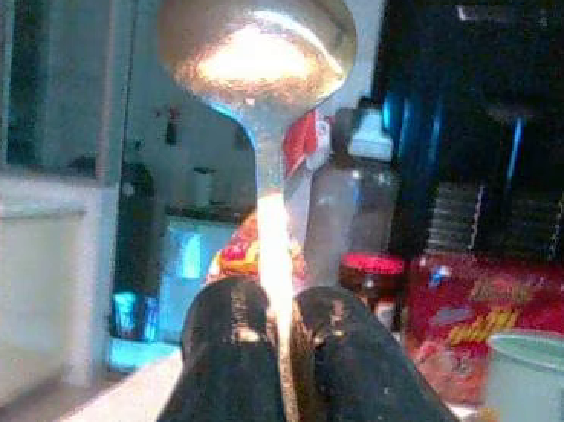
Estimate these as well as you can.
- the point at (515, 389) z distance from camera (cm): 39.3
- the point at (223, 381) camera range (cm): 6.7
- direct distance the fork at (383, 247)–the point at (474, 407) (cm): No fork visible
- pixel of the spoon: (256, 38)
